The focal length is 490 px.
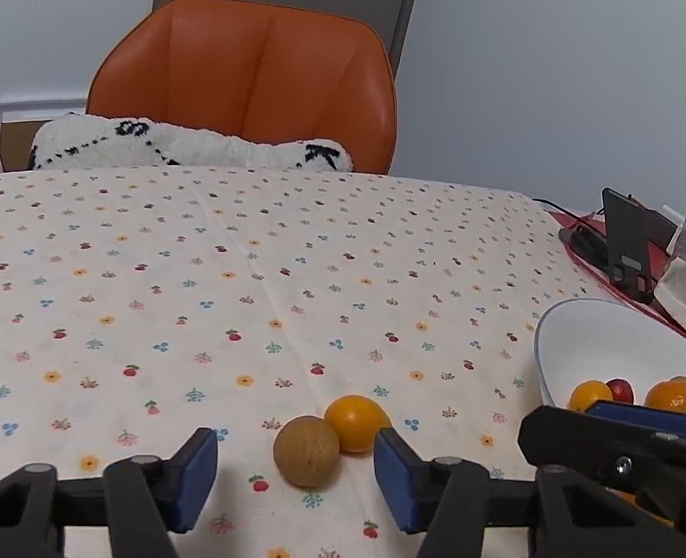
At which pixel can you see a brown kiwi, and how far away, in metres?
(307, 459), 0.168 metres

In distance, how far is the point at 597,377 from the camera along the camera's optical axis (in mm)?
271

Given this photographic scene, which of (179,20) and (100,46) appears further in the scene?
(100,46)

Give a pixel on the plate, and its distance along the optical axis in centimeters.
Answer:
(611, 330), 28.9 centimeters

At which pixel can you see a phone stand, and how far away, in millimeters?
(628, 248), 438 millimeters

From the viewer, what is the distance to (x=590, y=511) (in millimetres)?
79

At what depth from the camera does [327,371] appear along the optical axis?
23.6 centimetres

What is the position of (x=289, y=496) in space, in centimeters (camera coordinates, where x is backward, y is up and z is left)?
(-17.1, -8.2, 1.9)

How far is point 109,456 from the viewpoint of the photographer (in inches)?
6.41

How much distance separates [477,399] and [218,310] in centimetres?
14.6

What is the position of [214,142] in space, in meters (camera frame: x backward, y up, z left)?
(-0.657, 0.196, 0.178)

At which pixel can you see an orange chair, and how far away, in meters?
[245,81], 0.729 meters

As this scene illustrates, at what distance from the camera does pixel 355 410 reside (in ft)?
0.628

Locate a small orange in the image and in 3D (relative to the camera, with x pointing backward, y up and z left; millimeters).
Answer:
(357, 423), at (-189, -57, -6)

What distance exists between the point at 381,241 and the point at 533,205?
29.4 centimetres

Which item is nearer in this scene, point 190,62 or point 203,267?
point 203,267

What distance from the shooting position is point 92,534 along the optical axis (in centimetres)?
13.3

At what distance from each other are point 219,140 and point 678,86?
0.899m

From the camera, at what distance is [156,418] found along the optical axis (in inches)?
7.30

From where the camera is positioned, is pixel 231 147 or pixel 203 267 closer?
pixel 203 267

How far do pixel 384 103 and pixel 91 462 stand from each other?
0.625 m

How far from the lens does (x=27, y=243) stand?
26.6 cm
